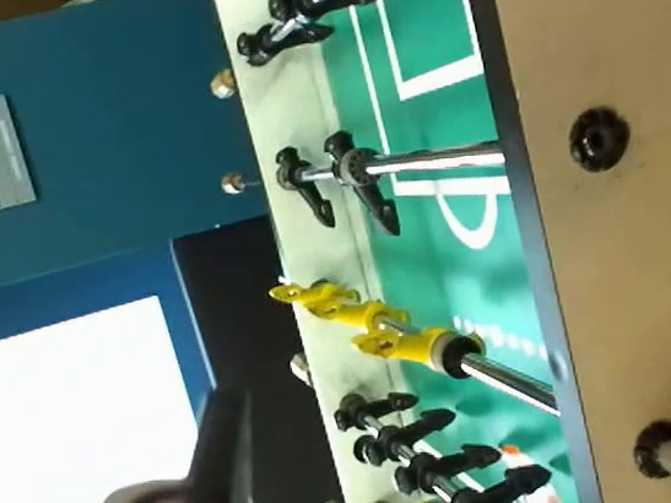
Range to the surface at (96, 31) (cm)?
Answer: 186.9 cm
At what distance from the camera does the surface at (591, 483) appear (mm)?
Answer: 427 mm
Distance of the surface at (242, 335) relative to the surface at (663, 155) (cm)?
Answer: 229.5 cm
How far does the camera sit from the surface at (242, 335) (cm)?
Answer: 265.8 cm
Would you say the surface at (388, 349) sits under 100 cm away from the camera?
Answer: Yes
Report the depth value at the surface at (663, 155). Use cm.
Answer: 42.2 cm
